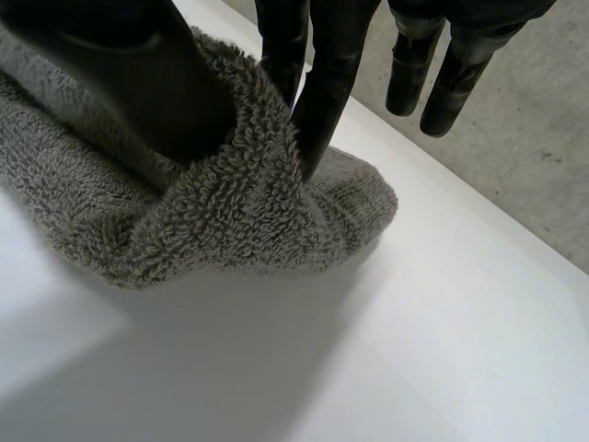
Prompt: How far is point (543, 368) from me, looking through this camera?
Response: 29.0 cm

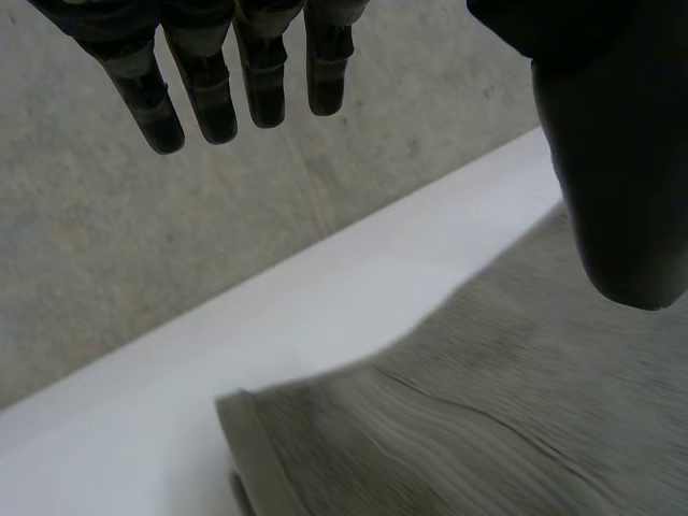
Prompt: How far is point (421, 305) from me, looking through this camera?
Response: 37.4 cm

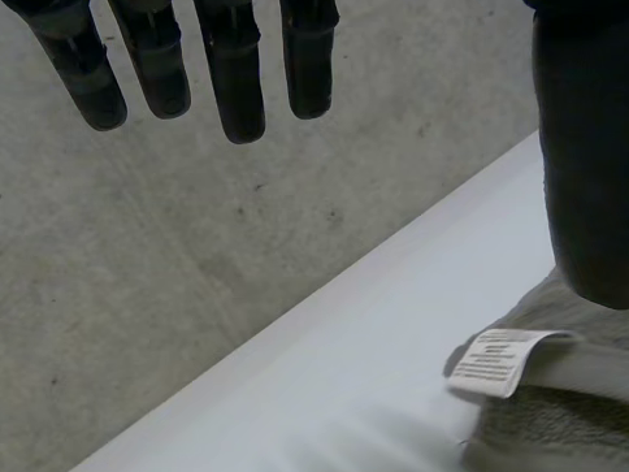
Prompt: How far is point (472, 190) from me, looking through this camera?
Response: 75.4 cm

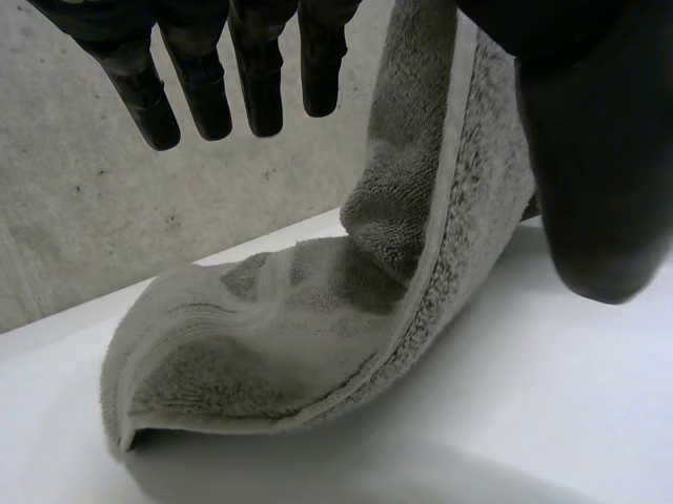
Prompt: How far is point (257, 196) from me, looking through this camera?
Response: 76.5 cm

